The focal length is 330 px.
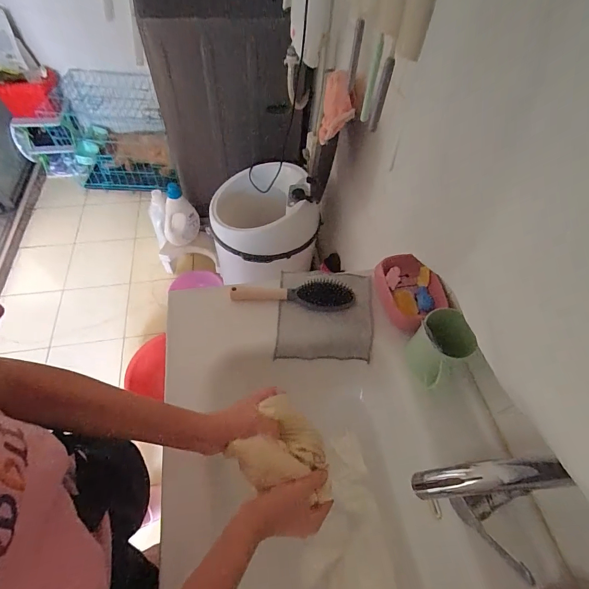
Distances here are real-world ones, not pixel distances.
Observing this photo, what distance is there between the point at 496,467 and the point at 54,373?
1.462 ft

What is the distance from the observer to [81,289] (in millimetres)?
1534

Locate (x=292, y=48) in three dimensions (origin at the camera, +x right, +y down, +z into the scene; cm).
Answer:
(-0.5, -72.5, 97.9)

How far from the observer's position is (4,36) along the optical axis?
4.877 feet

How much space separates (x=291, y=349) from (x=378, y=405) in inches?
7.42

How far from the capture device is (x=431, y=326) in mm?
493

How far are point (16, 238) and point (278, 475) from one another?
1.974m

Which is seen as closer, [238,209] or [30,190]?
[238,209]

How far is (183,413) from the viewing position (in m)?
0.412

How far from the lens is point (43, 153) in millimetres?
1806

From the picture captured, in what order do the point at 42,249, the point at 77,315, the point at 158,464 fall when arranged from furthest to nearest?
the point at 42,249
the point at 77,315
the point at 158,464

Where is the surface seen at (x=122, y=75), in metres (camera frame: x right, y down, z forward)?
(-0.873, -1.115, 1.687)

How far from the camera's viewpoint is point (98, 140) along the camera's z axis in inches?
69.30

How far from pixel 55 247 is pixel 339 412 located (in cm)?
172.9

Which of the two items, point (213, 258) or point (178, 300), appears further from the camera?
point (213, 258)

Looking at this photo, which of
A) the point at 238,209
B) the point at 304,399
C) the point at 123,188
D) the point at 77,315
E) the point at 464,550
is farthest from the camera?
the point at 123,188

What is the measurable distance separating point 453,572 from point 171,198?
140.2 cm

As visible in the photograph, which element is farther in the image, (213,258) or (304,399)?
(213,258)

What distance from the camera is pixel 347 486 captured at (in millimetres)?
560

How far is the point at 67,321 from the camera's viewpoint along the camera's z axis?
144.8cm

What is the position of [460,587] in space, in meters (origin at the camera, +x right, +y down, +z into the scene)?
(0.226, 0.400, 0.453)

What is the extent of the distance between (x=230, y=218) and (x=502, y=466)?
4.078 feet

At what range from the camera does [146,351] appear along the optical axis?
1189 mm
